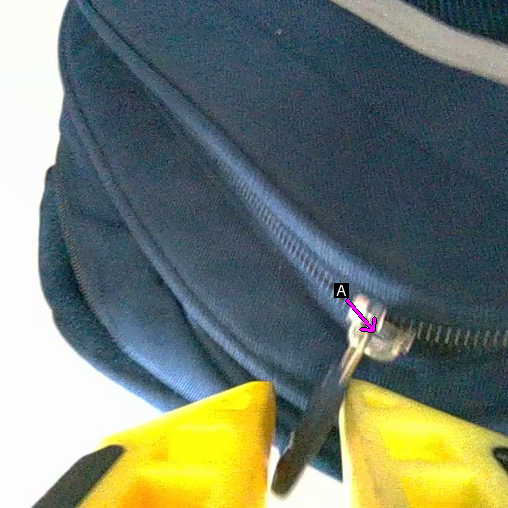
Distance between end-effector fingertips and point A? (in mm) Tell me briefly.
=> The fingertips are 24 mm from point A.
